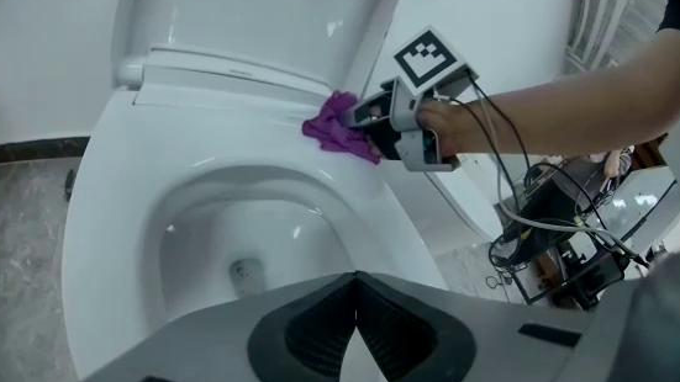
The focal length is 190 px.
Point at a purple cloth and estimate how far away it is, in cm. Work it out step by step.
Location: (325, 128)
Edge pixels: (322, 107), (378, 163)
Size in pixels = sqrt((378 - 322)^2 + (163 - 107)^2) = 79 px
Actual size: about 13.0 cm
Distance from the camera = focal length * actual size / size in pixels = 190 * 13.0 / 79 = 31.3 cm
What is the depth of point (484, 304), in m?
0.060
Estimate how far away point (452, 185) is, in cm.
59.2
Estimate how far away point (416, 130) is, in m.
0.210
